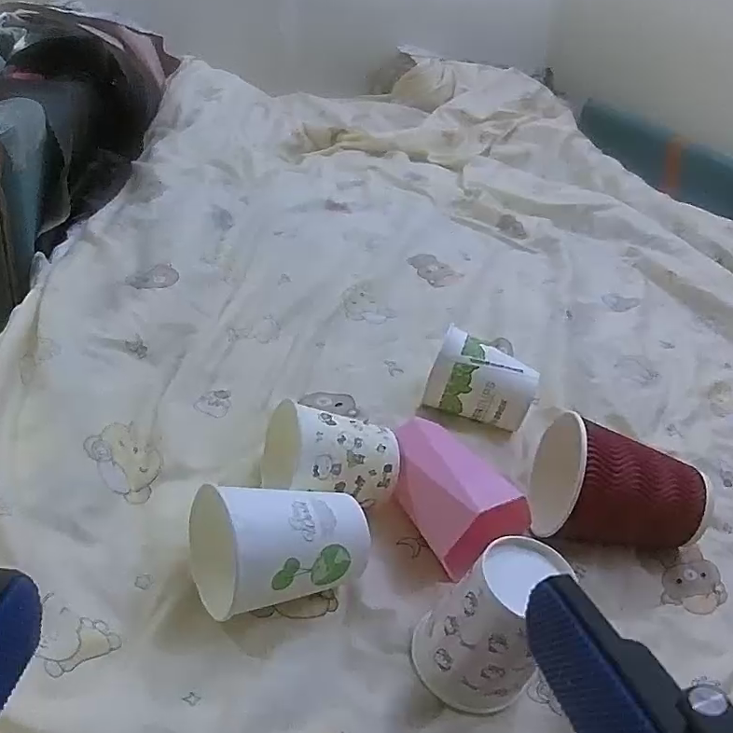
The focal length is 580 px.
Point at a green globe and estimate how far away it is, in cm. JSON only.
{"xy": [331, 565], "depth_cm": 28.4}
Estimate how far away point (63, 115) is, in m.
0.667
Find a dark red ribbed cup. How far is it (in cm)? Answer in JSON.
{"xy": [624, 490], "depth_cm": 31.3}
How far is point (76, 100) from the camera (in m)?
0.771
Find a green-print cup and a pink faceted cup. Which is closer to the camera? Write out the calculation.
Green-print cup: pixel (478, 379), depth ≈ 41.5 cm
Pink faceted cup: pixel (455, 496), depth ≈ 31.1 cm
Compare the depths: 31.1 < 41.5
Answer: pink faceted cup
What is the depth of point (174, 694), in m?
0.250
